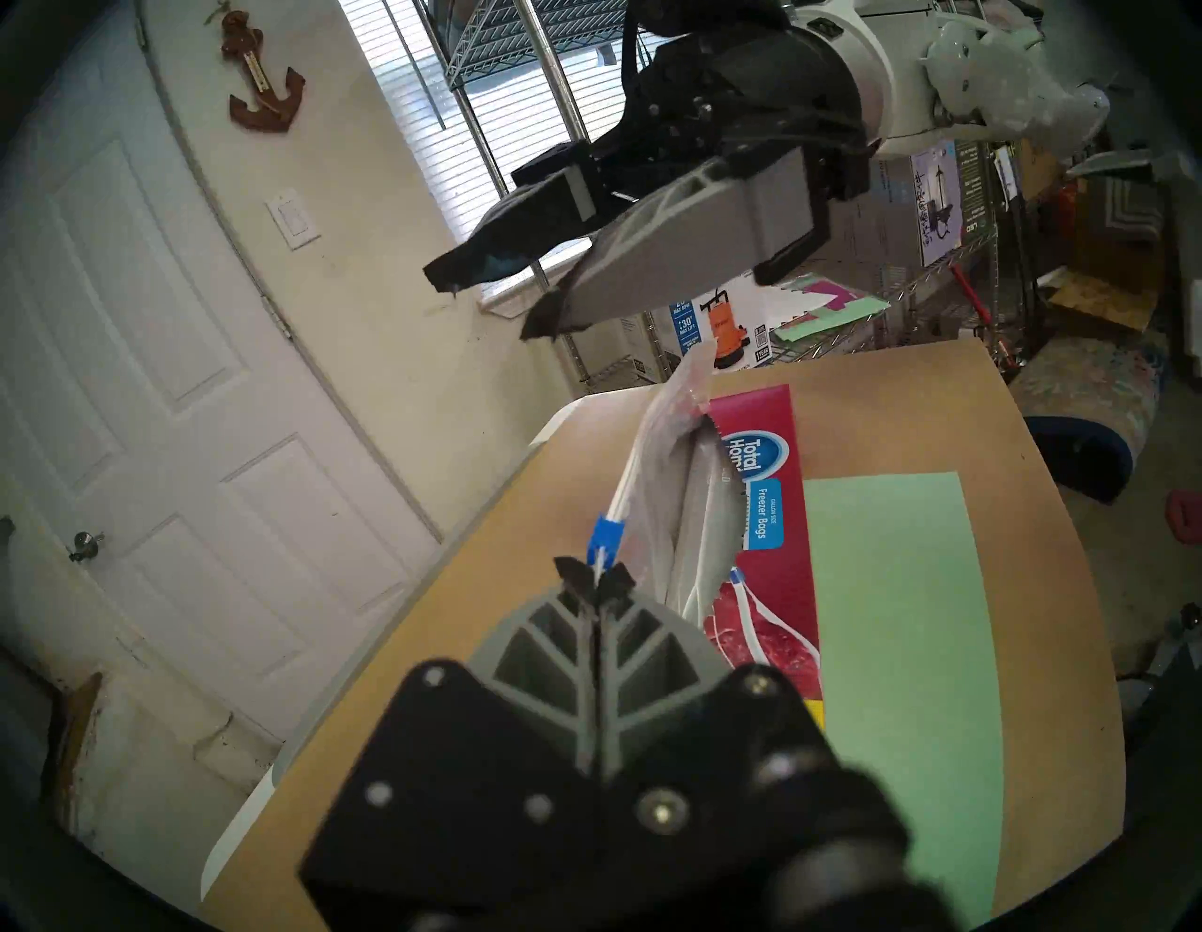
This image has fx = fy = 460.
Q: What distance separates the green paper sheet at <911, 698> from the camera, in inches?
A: Its depth is about 7.4 inches.
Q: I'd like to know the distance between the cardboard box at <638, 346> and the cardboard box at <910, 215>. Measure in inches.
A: About 28.6 inches apart.
